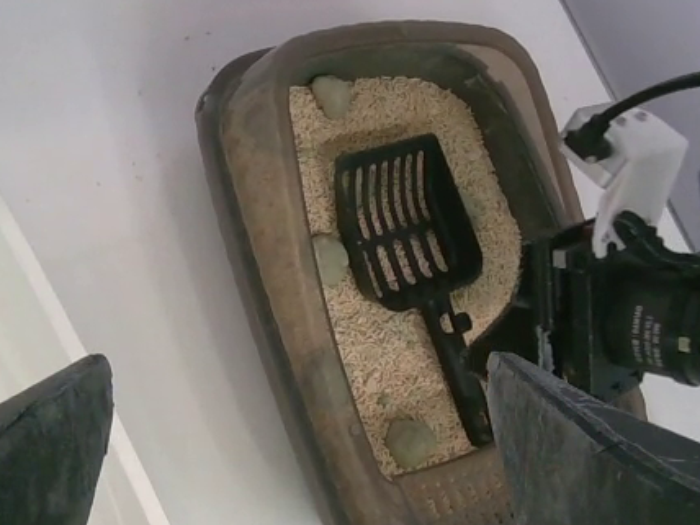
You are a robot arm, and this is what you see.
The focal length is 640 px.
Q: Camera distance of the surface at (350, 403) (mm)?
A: Roughly 337 mm.
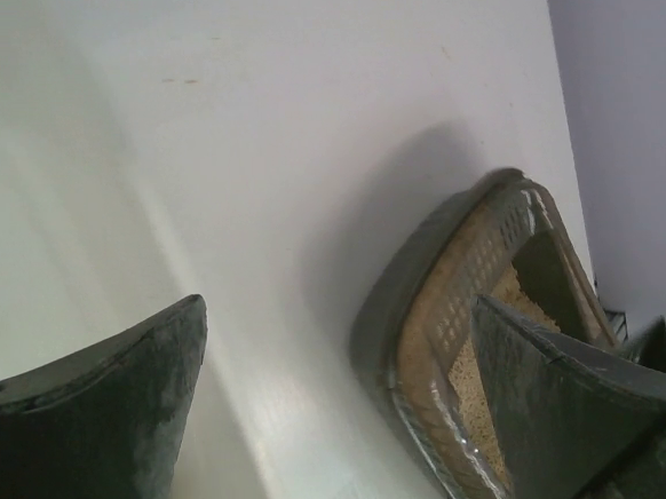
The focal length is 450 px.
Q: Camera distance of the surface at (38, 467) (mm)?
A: Roughly 69 mm.
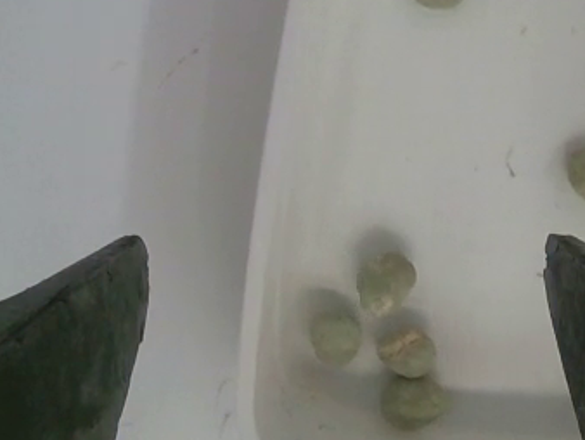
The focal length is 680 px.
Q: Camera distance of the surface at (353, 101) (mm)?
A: Roughly 381 mm.
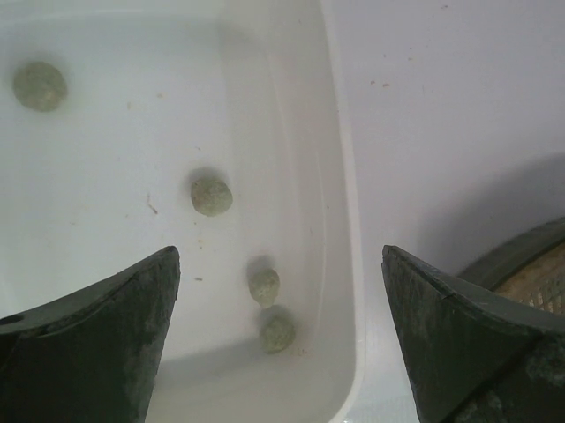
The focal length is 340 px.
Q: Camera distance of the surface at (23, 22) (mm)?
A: Roughly 235 mm.
